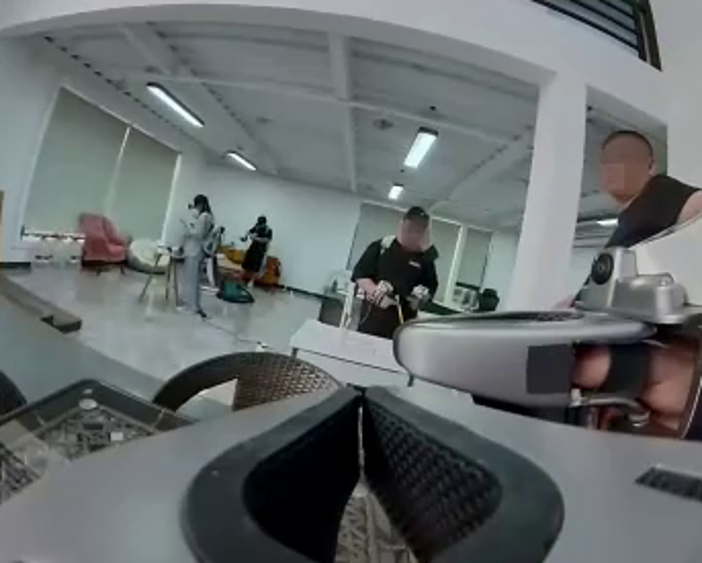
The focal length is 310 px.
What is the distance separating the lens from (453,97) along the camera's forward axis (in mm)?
2264

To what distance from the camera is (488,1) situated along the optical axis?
1269mm

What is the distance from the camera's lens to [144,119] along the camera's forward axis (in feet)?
13.071

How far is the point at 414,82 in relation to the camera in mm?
2193

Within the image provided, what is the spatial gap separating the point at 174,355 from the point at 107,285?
185.1 centimetres

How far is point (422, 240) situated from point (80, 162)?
14.793ft

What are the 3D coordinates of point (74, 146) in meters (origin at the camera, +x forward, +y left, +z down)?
(3.006, 3.657, -1.648)

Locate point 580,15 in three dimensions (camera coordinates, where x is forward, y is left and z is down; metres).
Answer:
(1.394, -1.660, -1.842)

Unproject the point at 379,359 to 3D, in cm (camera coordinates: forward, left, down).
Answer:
(155.8, -14.4, 39.6)

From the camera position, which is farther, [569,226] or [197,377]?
[569,226]

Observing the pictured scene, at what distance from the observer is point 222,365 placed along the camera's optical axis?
80.6cm

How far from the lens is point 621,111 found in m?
1.408

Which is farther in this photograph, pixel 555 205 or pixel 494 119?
pixel 494 119

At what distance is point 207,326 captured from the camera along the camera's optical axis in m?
3.245

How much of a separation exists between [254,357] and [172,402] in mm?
253

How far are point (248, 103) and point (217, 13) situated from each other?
193.3 cm

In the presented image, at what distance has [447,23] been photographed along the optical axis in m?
1.296

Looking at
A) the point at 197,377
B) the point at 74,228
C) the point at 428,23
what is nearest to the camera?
the point at 197,377

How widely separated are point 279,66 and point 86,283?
3327 mm

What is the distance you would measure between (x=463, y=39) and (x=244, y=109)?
118.89 inches

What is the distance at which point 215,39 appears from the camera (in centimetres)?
201.3

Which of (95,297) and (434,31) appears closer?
(434,31)

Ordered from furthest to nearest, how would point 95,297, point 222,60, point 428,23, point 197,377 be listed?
point 95,297 → point 222,60 → point 428,23 → point 197,377
